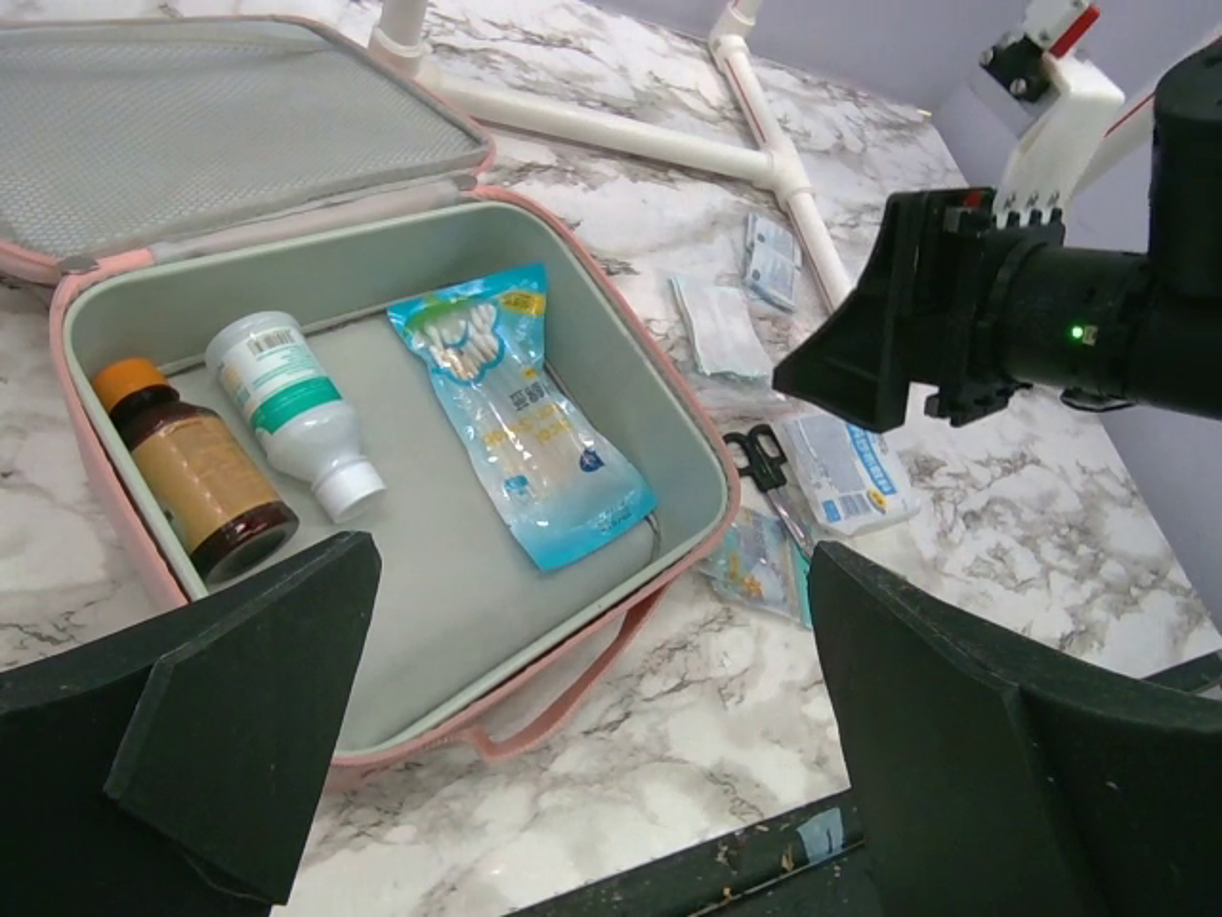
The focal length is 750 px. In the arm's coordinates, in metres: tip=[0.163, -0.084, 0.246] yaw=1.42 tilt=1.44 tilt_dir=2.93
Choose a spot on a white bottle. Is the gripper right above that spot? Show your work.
White bottle: pixel (296, 411)
Going straight down, the gripper lands at: (406, 723)
Gap right in the picture ~ -0.064 m
Gap up in the picture ~ 0.134 m
Picture right, in the arm's axes = (cos(yaw), sin(yaw)) = (cos(1.42), sin(1.42)) = (0.150, 0.989)
Picture up, in the arm's axes = (-sin(yaw), cos(yaw)) = (-0.989, 0.150)
Move = gap right * picture right + gap up * picture up = -0.064 * (0.150, 0.989) + 0.134 * (-0.989, 0.150) = (-0.142, -0.043) m
Goal = tip + move = (0.163, -0.084) + (-0.142, -0.043) = (0.021, -0.127) m
Length of the move = sqrt((-0.142)**2 + (-0.043)**2) = 0.148 m
Lined up (within 0.02 m)? 0.148 >= 0.02, so no
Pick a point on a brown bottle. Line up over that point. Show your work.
Brown bottle: pixel (191, 469)
Going straight down, the gripper lands at: (406, 723)
Gap right in the picture ~ -0.096 m
Gap up in the picture ~ 0.096 m
Picture right, in the arm's axes = (cos(yaw), sin(yaw)) = (cos(1.42), sin(1.42)) = (0.150, 0.989)
Picture up, in the arm's axes = (-sin(yaw), cos(yaw)) = (-0.989, 0.150)
Move = gap right * picture right + gap up * picture up = -0.096 * (0.150, 0.989) + 0.096 * (-0.989, 0.150) = (-0.109, -0.081) m
Goal = tip + move = (0.163, -0.084) + (-0.109, -0.081) = (0.054, -0.165) m
Length of the move = sqrt((-0.109)**2 + (-0.081)**2) = 0.136 m
Lined up already (within 0.02 m)? 0.136 >= 0.02, so no
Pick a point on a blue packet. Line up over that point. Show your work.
Blue packet: pixel (527, 430)
Going straight down, the gripper lands at: (406, 723)
Gap right in the picture ~ 0.053 m
Gap up in the picture ~ 0.175 m
Picture right, in the arm's axes = (cos(yaw), sin(yaw)) = (cos(1.42), sin(1.42)) = (0.150, 0.989)
Picture up, in the arm's axes = (-sin(yaw), cos(yaw)) = (-0.989, 0.150)
Move = gap right * picture right + gap up * picture up = 0.053 * (0.150, 0.989) + 0.175 * (-0.989, 0.150) = (-0.165, 0.079) m
Goal = tip + move = (0.163, -0.084) + (-0.165, 0.079) = (-0.002, -0.005) m
Length of the move = sqrt((-0.165)**2 + 0.079**2) = 0.183 m
Lined up already (within 0.02 m)? 0.183 >= 0.02, so no
